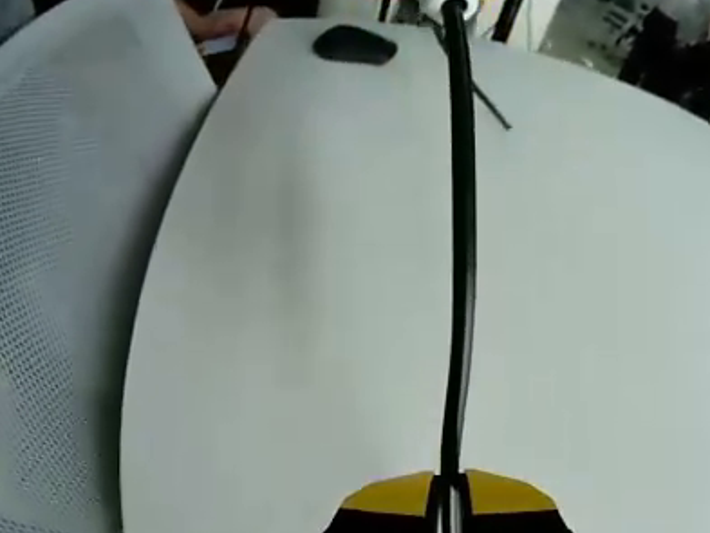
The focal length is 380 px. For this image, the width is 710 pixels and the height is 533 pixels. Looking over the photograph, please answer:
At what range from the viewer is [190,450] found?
0.16 m

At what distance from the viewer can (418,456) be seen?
170 millimetres

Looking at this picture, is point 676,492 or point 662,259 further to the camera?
point 662,259

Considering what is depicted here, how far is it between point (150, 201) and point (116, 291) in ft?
0.27

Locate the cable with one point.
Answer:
(459,239)

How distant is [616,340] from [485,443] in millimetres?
127

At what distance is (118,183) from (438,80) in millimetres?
347

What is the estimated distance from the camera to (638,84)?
215.0 cm

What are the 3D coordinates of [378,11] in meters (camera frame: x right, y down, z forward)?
(0.042, -1.127, 1.429)

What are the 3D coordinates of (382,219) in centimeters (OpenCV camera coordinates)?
(1.8, -3.2, 26.0)

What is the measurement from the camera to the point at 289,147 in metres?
0.30

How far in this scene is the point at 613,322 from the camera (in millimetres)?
224

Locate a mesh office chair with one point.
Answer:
(6, 309)

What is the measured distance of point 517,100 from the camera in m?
0.40

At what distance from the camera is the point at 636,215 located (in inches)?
11.77

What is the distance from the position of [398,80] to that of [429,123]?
0.09 metres

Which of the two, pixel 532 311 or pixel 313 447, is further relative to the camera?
pixel 532 311

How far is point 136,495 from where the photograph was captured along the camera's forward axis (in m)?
0.14

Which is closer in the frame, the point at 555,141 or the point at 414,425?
the point at 414,425
